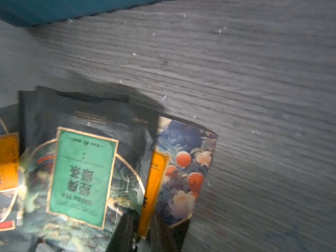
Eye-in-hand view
Input: Which horizontal and vertical shift centers the end effector on the orange-label tea bag near (156,172)?
(A) right by 0 inches / up by 1 inch
(B) right by 0 inches / down by 1 inch
Output: A
